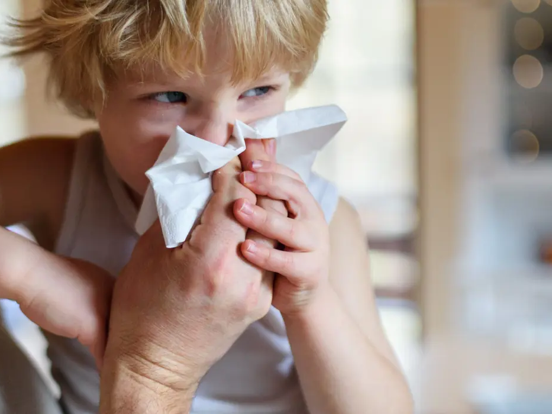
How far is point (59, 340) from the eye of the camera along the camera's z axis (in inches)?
37.7

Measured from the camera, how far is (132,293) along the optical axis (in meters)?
0.76

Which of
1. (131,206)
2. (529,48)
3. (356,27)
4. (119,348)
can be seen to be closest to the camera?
(119,348)

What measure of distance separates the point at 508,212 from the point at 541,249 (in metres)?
0.23

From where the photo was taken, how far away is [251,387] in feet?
3.09

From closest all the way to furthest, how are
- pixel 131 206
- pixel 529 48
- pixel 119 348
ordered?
pixel 119 348 < pixel 131 206 < pixel 529 48

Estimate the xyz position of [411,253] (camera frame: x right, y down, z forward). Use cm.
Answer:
(69, 24, 420)

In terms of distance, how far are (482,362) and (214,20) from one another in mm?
2751

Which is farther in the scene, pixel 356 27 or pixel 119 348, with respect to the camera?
pixel 356 27

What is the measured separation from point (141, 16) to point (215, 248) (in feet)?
0.80

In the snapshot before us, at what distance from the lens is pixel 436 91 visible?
12.3ft

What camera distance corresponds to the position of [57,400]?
3.21 feet

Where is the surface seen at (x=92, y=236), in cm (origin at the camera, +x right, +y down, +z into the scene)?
(-21, 3, 91)

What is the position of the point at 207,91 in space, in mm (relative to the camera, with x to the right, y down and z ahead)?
(-68, -115, 789)

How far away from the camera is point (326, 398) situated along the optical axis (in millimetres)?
832

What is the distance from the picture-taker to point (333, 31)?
4.60m

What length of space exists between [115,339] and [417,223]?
3250 mm

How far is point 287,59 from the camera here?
83 centimetres

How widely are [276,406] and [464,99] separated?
301cm

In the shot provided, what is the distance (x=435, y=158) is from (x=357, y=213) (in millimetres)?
2897

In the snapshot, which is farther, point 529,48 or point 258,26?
point 529,48

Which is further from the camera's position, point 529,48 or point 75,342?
point 529,48

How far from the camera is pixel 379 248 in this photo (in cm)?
507
